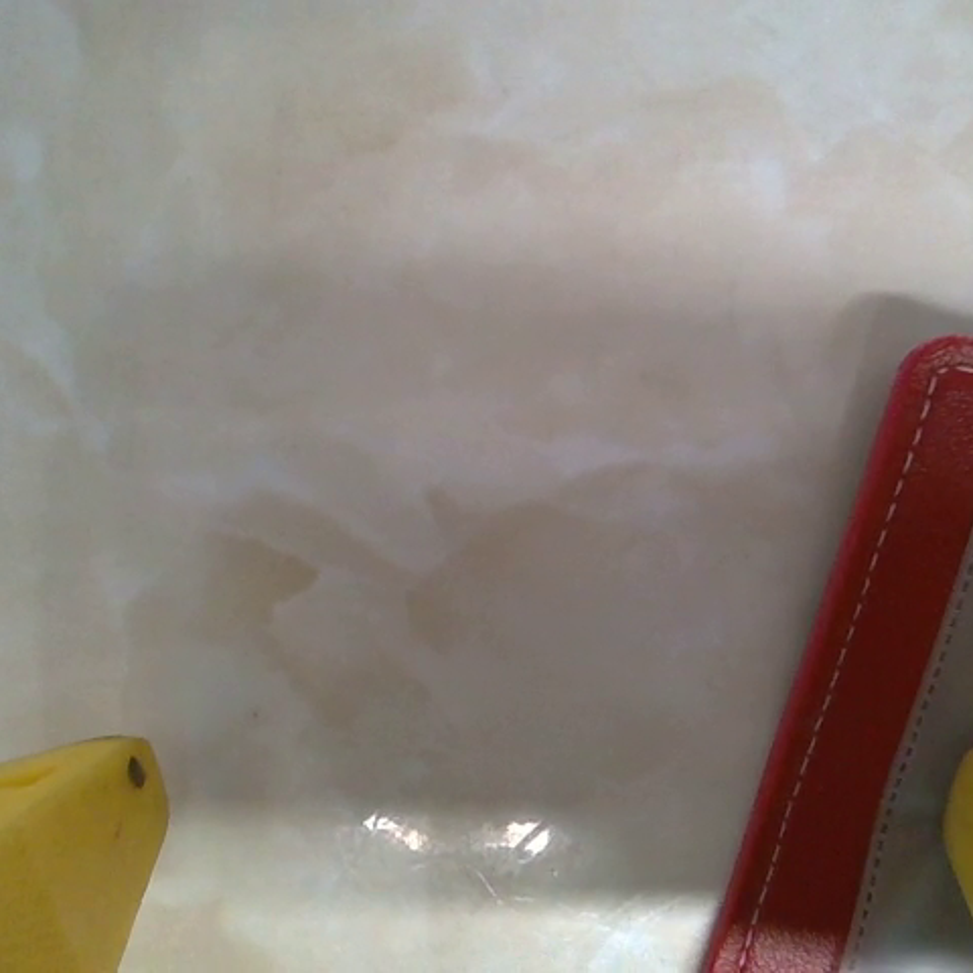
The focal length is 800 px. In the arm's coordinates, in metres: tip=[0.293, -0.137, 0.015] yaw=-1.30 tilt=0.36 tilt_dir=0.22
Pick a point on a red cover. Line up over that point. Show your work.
Red cover: pixel (787, 917)
Going straight down, the gripper lands at: (556, 763)
Gap right in the picture ≈ 0.029 m
Gap up in the picture ≈ -0.019 m
Picture right, in the arm's axes = (cos(yaw), sin(yaw)) = (cos(-1.30), sin(-1.30)) = (0.267, -0.964)
Picture up, in the arm's axes = (-sin(yaw), cos(yaw)) = (0.964, 0.267)
Move = gap right * picture right + gap up * picture up = 0.029 * (0.267, -0.964) + (-0.019) * (0.964, 0.267) = (-0.011, -0.033) m
Target = tip + move = (0.293, -0.137) + (-0.011, -0.033) = (0.282, -0.170) m
Distance to move = sqrt((-0.011)^2 + (-0.033)^2) = 0.035 m
Lined up before moving (within 0.02 m)? 0.035 >= 0.02, so no
